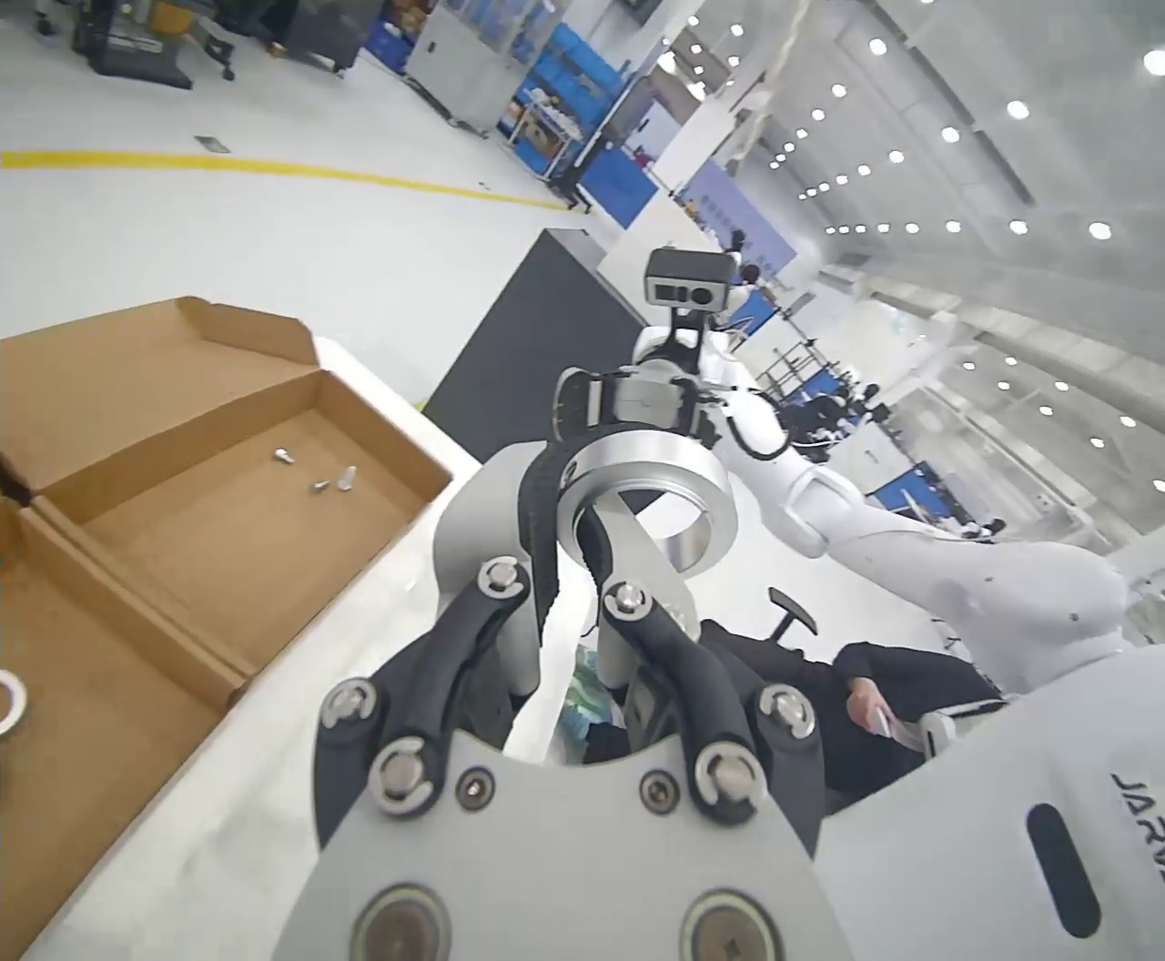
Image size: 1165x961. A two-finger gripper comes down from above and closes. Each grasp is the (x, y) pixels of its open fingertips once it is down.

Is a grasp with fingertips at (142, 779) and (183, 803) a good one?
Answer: Yes

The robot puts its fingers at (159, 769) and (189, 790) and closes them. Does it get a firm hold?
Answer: Yes

